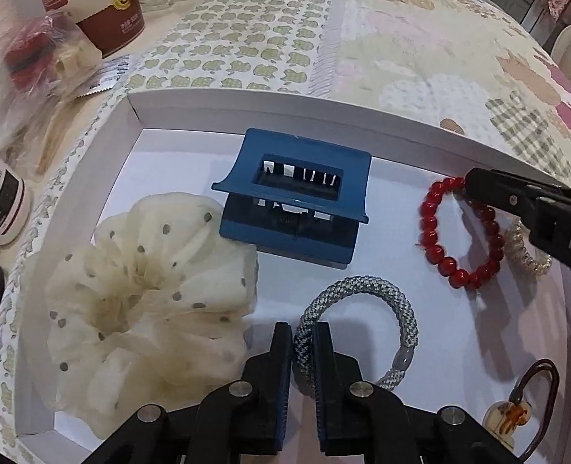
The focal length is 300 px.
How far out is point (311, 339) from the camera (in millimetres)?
116

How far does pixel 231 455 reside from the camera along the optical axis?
5.1 cm

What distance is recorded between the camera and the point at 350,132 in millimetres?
162

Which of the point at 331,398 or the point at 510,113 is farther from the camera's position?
the point at 510,113

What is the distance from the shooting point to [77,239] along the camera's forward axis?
13.6 centimetres

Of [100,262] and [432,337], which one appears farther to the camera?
[432,337]

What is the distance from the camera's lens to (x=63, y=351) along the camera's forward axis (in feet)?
0.287

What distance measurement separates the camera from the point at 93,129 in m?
0.187

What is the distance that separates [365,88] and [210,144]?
12.6 cm

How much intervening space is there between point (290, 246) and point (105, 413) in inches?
4.34

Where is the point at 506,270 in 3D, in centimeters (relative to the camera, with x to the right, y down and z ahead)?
(13.4, 2.1, 14.3)

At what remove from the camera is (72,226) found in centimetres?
13.2

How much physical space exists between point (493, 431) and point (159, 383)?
0.162 m

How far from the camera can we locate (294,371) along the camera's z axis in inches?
4.78

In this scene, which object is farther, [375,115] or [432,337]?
[375,115]

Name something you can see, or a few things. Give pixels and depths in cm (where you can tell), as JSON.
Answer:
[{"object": "cream dotted scrunchie", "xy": [146, 303], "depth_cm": 10.4}, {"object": "amber charm", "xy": [508, 414], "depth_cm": 10.2}, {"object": "white tray", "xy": [305, 105], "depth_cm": 15.3}, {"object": "gold spiral hair tie", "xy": [522, 255]}, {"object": "red bead bracelet", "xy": [431, 240]}, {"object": "grey braided bracelet", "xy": [368, 284]}]

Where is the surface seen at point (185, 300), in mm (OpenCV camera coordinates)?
(-38, 25, 105)

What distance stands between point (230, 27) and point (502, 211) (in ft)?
0.969
